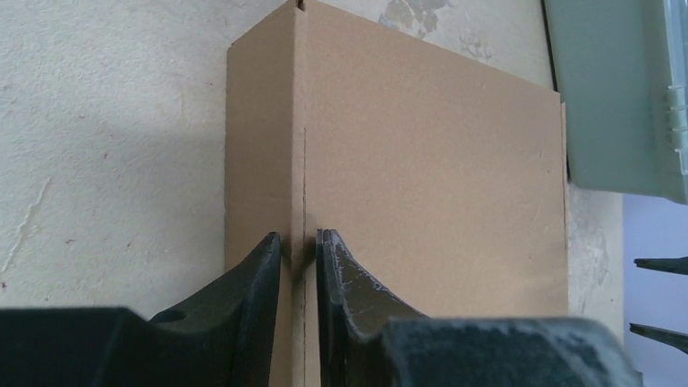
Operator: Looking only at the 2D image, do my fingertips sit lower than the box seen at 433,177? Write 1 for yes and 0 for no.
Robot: 1.
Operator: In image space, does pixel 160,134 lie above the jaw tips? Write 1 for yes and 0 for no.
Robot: 1.
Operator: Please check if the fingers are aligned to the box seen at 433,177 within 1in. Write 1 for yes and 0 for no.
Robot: 0
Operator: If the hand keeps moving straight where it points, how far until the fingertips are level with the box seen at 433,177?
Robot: Looks like 50mm.
